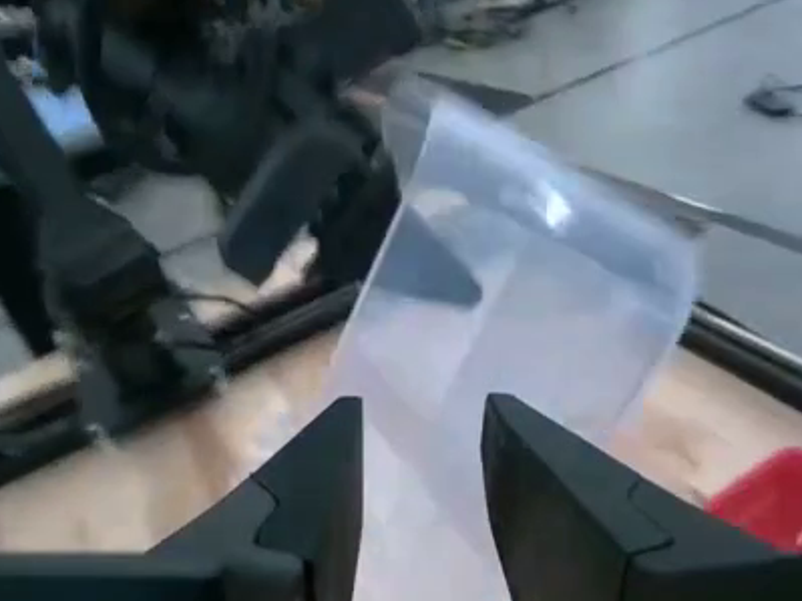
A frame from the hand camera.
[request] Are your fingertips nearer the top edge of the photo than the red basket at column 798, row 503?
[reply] yes
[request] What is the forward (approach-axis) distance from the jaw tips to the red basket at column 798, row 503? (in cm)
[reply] 17.6
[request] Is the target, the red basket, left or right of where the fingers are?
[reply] right
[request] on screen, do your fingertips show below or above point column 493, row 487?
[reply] above
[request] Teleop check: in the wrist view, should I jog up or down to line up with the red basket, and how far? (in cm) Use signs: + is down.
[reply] 14.5
